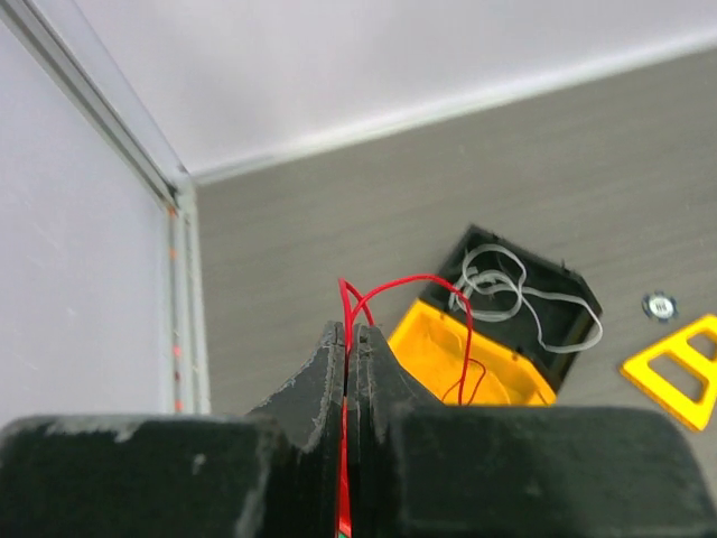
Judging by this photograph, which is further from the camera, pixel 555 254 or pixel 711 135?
pixel 711 135

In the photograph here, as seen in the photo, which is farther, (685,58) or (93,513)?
(685,58)

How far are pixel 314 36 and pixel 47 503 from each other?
0.706m

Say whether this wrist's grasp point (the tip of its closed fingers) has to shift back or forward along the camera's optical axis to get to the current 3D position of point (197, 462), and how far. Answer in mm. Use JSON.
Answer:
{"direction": "back", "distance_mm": 117}

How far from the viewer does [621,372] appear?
1.831 feet

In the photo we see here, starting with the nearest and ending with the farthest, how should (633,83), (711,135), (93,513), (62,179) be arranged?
(93,513) < (62,179) < (711,135) < (633,83)

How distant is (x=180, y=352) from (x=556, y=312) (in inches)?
19.57

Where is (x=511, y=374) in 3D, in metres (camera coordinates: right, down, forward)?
(0.168, 0.116, 0.528)

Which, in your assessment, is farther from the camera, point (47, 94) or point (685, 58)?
point (685, 58)

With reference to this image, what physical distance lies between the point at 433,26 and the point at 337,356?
0.681m

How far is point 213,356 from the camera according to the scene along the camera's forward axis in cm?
64.4

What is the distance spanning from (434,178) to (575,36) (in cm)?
31.3

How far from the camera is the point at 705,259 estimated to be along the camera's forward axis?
0.608m

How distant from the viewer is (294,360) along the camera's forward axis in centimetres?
62.5

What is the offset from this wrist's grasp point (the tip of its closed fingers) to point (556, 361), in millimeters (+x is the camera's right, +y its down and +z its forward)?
(221, 84, 383)

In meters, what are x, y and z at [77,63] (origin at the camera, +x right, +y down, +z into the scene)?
(-0.353, -0.259, 0.608)

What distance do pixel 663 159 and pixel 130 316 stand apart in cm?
76.8

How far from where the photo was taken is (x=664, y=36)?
772 millimetres

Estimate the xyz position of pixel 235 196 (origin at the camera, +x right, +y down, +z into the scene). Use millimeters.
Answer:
(-194, -114, 768)

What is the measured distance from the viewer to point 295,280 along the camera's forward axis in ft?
2.231

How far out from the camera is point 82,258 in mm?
558

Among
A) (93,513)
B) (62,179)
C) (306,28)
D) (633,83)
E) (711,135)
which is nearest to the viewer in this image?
(93,513)

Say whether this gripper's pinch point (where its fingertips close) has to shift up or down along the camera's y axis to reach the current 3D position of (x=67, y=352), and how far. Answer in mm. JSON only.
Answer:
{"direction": "down", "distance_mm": 66}

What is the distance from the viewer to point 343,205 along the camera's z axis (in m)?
0.729

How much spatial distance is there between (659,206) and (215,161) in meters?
0.669

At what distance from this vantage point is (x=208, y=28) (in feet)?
2.020

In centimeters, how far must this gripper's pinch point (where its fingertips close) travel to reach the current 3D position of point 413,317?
40.2
